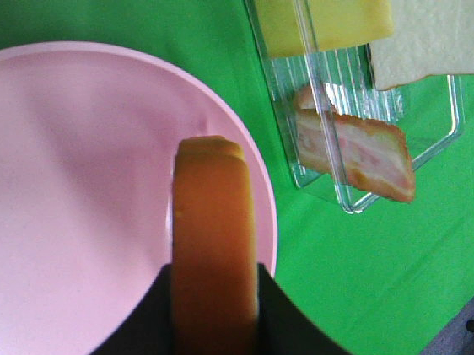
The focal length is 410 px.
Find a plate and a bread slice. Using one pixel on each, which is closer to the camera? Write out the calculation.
Plate: at (62, 132), depth: about 19.2 cm
Bread slice: at (214, 307), depth: about 8.4 cm
Compare the depths: 8.4 < 19.2
Answer: bread slice
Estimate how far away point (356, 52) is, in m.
0.30
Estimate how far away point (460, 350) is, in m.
2.07
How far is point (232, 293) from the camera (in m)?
0.09
